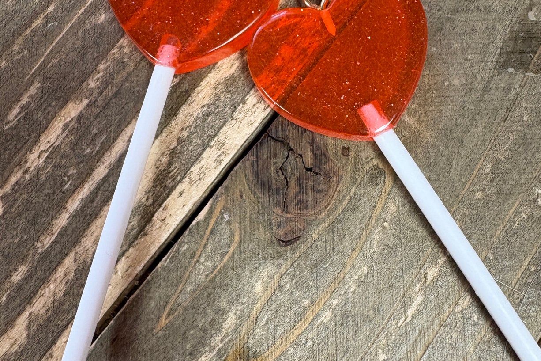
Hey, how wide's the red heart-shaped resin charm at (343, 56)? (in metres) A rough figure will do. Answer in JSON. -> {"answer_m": 0.02}
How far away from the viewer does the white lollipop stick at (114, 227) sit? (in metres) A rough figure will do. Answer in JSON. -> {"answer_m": 0.10}
